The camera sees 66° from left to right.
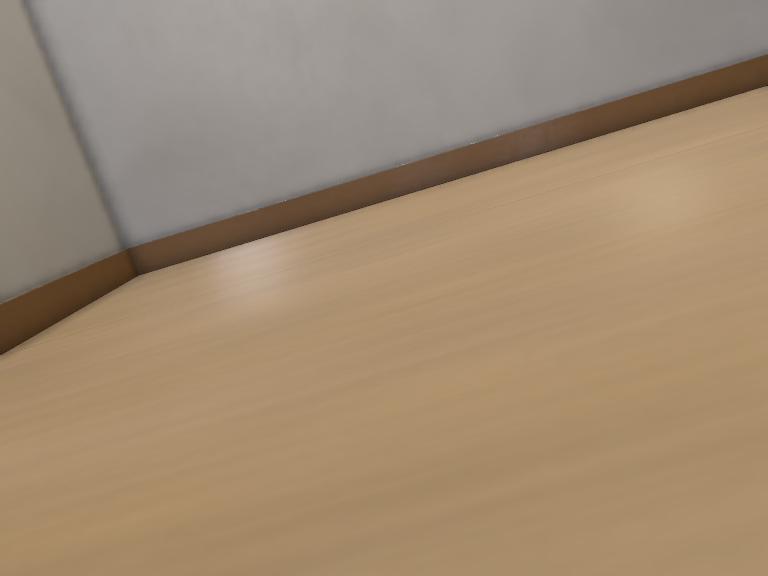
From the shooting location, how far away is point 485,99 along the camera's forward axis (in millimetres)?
1385

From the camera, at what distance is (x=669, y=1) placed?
1350mm

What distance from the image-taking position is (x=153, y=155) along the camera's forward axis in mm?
1388

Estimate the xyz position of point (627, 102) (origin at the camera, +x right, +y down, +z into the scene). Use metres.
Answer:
(0.569, -0.433, 1.386)

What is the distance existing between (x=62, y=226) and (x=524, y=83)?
1.050m

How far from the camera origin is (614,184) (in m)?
0.763

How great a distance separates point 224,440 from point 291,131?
44.87 inches

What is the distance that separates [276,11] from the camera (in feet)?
4.348

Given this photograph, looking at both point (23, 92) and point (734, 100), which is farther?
point (734, 100)

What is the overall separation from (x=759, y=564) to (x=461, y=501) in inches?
3.87

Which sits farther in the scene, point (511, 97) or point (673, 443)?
point (511, 97)

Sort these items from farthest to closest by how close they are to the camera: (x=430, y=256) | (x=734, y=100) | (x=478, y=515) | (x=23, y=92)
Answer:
(x=734, y=100) > (x=23, y=92) > (x=430, y=256) > (x=478, y=515)

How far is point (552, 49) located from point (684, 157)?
675mm

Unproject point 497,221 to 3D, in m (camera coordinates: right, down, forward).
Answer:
(0.144, -0.085, 0.755)

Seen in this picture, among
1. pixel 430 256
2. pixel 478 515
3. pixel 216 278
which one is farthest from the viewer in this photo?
pixel 216 278

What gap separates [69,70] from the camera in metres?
1.339

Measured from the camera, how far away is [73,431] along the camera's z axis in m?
0.447

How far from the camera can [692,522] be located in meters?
0.184

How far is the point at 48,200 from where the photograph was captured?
1166 mm

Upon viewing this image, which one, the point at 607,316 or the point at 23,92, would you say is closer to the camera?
the point at 607,316

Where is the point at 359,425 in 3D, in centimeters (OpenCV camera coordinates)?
(-1.3, 7.3, 31.6)

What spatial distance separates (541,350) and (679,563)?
6.86 inches

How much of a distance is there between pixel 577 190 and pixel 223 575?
0.700 m
